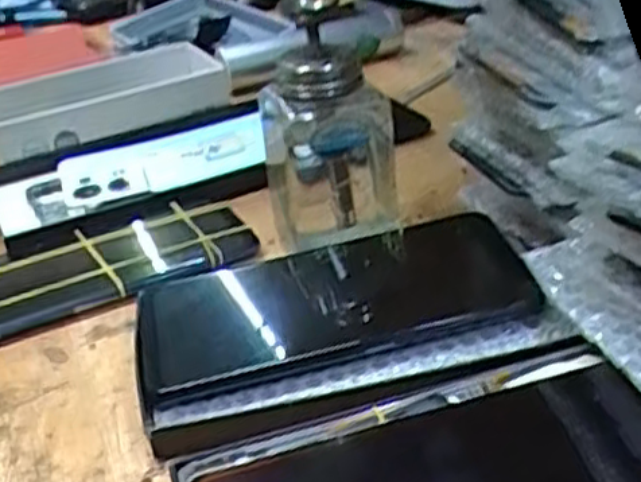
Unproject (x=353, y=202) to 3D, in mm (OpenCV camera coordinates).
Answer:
(15, -18, 410)

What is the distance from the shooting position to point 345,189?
40.5cm

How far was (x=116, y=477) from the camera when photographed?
0.314 m

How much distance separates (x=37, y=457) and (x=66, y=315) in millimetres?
91

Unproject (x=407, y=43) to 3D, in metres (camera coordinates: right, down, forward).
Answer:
(0.061, -0.139, 0.623)

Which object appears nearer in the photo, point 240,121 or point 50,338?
point 50,338

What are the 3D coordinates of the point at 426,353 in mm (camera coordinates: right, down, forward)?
(40, 43, 336)

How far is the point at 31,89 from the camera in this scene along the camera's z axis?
556 mm

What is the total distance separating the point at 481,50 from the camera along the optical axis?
0.360 metres

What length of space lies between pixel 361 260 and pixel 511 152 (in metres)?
0.097

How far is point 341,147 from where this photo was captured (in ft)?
1.260

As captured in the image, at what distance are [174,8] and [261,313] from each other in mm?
310

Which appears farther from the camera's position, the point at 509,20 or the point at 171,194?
the point at 171,194

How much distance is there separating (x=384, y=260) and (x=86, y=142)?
21.7 cm

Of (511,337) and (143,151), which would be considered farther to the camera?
(143,151)

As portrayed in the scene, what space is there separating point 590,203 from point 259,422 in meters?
0.139

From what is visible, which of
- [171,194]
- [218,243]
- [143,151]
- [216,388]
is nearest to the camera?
[216,388]

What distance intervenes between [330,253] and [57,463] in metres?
0.153

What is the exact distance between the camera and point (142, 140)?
53.3 cm

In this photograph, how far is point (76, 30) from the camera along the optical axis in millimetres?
763

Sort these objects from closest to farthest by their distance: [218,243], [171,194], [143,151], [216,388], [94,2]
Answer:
1. [216,388]
2. [218,243]
3. [171,194]
4. [143,151]
5. [94,2]

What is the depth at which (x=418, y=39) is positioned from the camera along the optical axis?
62.8 cm

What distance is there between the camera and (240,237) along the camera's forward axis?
17.27 inches
